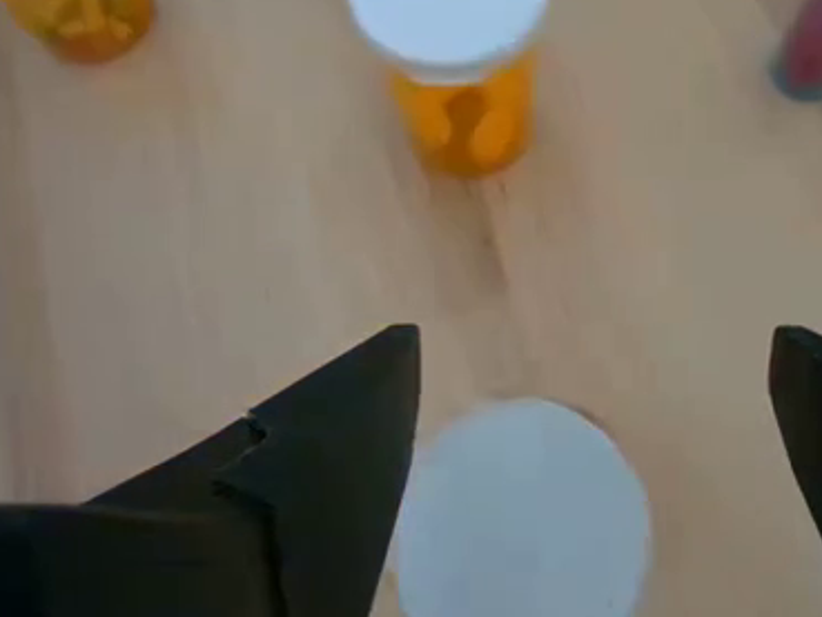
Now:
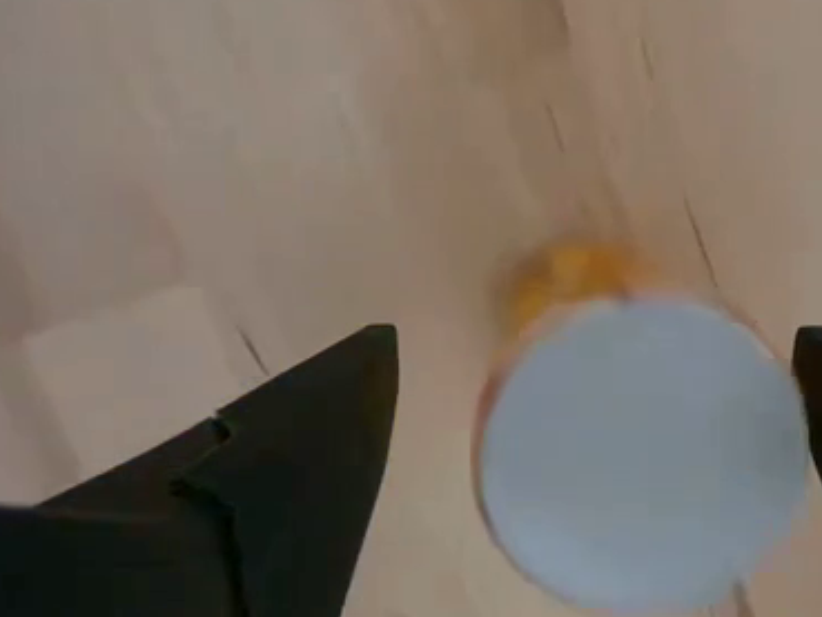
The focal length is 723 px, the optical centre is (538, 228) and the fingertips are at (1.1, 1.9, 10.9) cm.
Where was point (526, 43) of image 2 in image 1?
[476, 292]
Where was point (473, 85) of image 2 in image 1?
[434, 322]
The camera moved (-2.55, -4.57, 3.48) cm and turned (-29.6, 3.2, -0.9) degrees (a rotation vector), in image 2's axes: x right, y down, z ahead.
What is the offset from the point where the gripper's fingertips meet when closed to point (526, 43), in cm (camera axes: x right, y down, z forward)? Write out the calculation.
Match in image 1: (476, 292)
Lens distortion: small
Without the rotation = (476, 292) rotated by (29.6, -3.2, 0.9) degrees = (428, -105)
Parallax in y = -105 - 43 = -148 px
Pixels from centre = -105 - 228 = -333 px
Depth = (focal length * move down - pixels from centre * move ahead) / parallax = (723 * (-4.57) - (-333) * 3.48) / (-148) = (-3304.11 - (-1158.84)) / (-148) = -2145.27 / (-148) = 14.5 cm
Right of the camera = (x - centre x) * depth / focal length = (526 - 538) * 14.5 / 723 = -0.2 cm
Down from the camera = (y - centre y) * depth / focal length = (43 - 228) * 14.5 / 723 = -3.7 cm
Offset = (right, down, depth) - fingertips = (-0.2, -3.7, 14.5) - (1.1, 1.9, 10.9) = (-1.3, -5.6, 3.6) cm
Between the fingers? no
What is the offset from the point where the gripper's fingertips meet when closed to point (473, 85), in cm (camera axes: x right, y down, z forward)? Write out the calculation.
Match in image 1: (434, 322)
Lens distortion: small
Without the rotation = (434, 322) rotated by (29.6, -3.2, 0.9) degrees = (384, -70)
Parallax in y = -70 - 85 = -155 px
Pixels from centre = -70 - 228 = -298 px
Depth = (focal length * move down - pixels from centre * move ahead) / parallax = (723 * (-4.57) - (-298) * 3.48) / (-155) = (-3304.11 - (-1037.04)) / (-155) = -2267.07 / (-155) = 14.6 cm
Right of the camera = (x - centre x) * depth / focal length = (473 - 538) * 14.6 / 723 = -1.3 cm
Down from the camera = (y - centre y) * depth / focal length = (85 - 228) * 14.6 / 723 = -2.9 cm
Offset = (right, down, depth) - fingertips = (-1.3, -2.9, 14.6) - (1.1, 1.9, 10.9) = (-2.4, -4.8, 3.7) cm
Between the fingers? no
